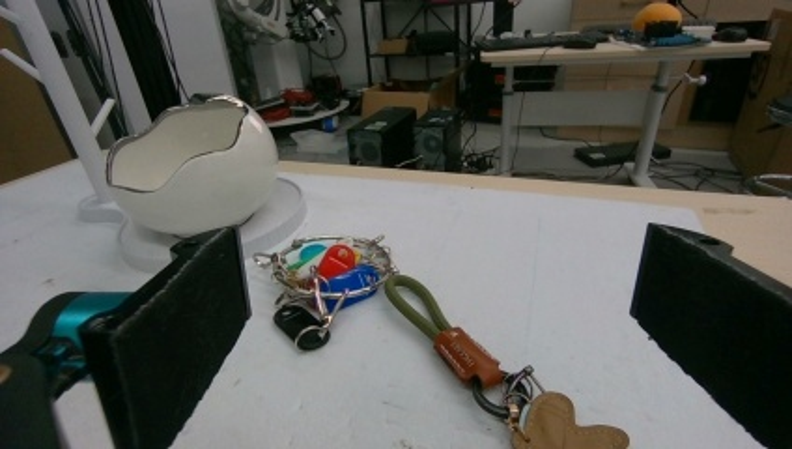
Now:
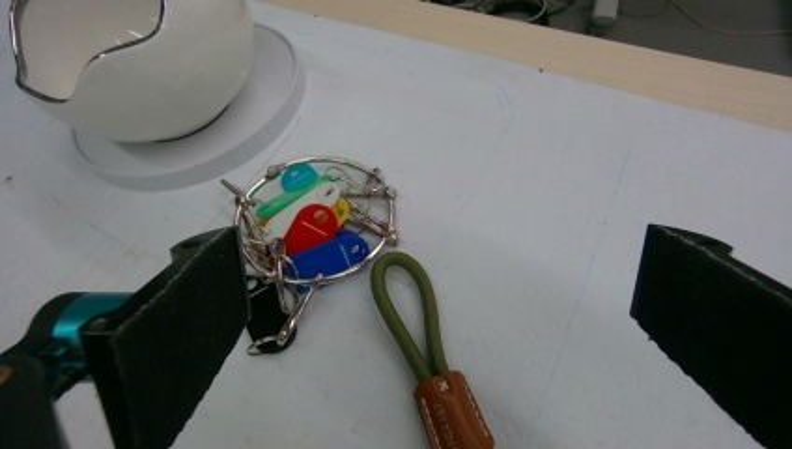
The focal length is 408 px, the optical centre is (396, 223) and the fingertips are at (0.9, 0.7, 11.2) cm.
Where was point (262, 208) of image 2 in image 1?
[291, 265]
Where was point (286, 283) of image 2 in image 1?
[322, 297]
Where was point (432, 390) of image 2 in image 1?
[446, 337]
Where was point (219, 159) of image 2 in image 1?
[249, 244]
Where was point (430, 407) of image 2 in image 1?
[448, 348]
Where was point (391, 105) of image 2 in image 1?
[374, 210]
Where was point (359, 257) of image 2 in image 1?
[372, 282]
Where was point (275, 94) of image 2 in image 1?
[288, 209]
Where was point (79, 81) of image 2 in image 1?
[172, 175]
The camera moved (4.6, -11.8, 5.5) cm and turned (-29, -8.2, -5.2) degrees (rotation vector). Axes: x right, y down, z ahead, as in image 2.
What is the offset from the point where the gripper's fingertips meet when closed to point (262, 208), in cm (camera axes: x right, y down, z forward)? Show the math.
Same point in image 1: (291, 265)
Lens distortion: small
Without the rotation = (291, 265) rotated by (29, 8.2, 5.2) degrees = (353, 43)
Disparity in y = 43 − 208 = -165 px
Pixels from centre = 43 − 223 = -180 px
Depth = (focal length × move down − pixels from centre × move ahead) / disparity = (408 × (-11.8) − (-180) × 5.5) / (-165) = (-4814.4 − (-990)) / (-165) = -3824.4 / (-165) = 23.2 cm
Right of the camera = (x − centre x) × depth / focal length = (262 − 396) × 23.2 / 408 = -7.6 cm
Down from the camera = (y − centre y) × depth / focal length = (208 − 223) × 23.2 / 408 = -0.9 cm
From the fingertips = (right, down, depth) − fingertips = (-7.6, -0.9, 23.2) − (0.9, 0.7, 11.2) = (-8.5, -1.6, 12.0) cm
Would closing now pinch that exact spot? no
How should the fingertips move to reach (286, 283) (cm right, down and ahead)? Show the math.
Same point in image 1: (322, 297)
Lens distortion: small
Without the rotation = (322, 297) rotated by (29, 8.2, 5.2) degrees = (384, 81)
Disparity in y = 81 − 283 = -202 px
Pixels from centre = 81 − 223 = -142 px
Depth = (focal length × move down − pixels from centre × move ahead) / disparity = (408 × (-11.8) − (-142) × 5.5) / (-202) = (-4814.4 − (-781)) / (-202) = -4033.4 / (-202) = 20.0 cm
Right of the camera = (x − centre x) × depth / focal length = (286 − 396) × 20.0 / 408 = -5.4 cm
Down from the camera = (y − centre y) × depth / focal length = (283 − 223) × 20.0 / 408 = 2.9 cm
From the fingertips = (right, down, depth) − fingertips = (-5.4, 2.9, 20.0) − (0.9, 0.7, 11.2) = (-6.3, 2.2, 8.8) cm
Would closing now pinch that exact spot? no
